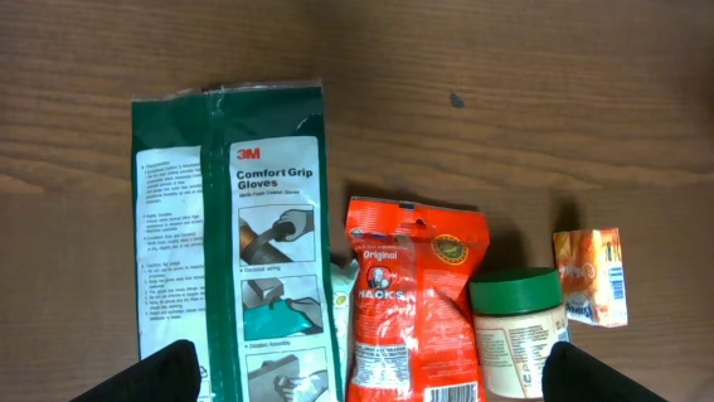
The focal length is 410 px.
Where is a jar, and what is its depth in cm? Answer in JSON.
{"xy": [518, 301], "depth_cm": 28.0}
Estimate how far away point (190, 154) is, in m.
0.28
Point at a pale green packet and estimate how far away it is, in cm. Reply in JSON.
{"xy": [344, 276], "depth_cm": 29.1}
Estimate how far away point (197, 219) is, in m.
0.27
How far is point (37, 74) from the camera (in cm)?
28.5
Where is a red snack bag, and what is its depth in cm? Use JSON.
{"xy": [419, 243], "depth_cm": 30.2}
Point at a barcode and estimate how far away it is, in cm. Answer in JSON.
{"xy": [445, 396], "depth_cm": 29.5}
